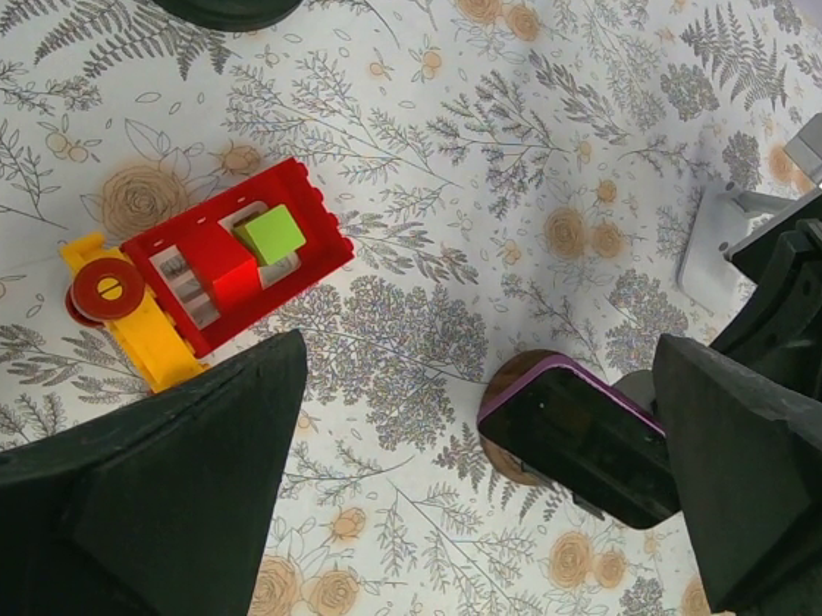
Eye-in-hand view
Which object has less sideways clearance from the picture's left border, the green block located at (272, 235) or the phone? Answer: the green block
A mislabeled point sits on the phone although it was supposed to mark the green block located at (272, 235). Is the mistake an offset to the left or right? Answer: right
